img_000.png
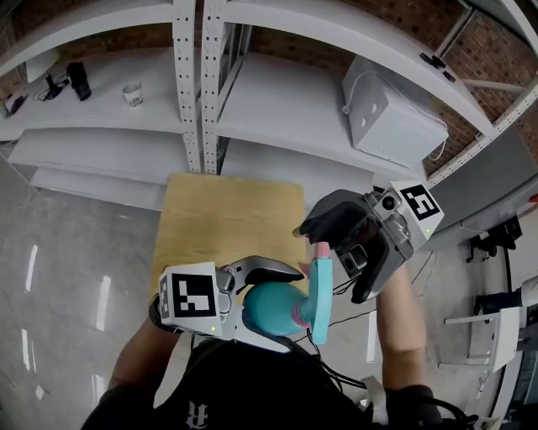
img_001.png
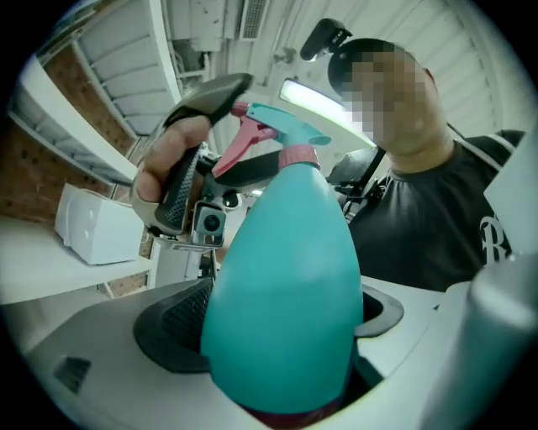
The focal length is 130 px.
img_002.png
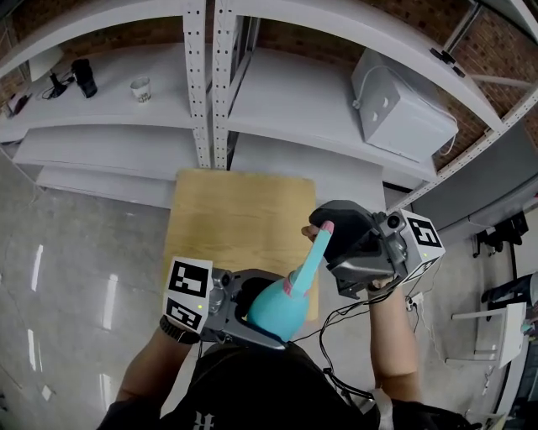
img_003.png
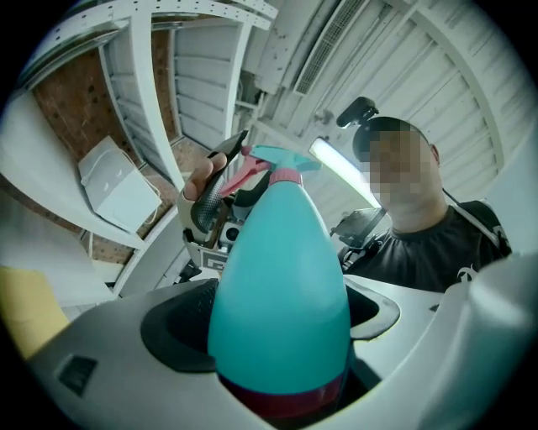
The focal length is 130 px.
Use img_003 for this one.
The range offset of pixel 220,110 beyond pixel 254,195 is 0.448 metres.
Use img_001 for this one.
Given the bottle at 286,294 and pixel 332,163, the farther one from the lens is pixel 332,163.
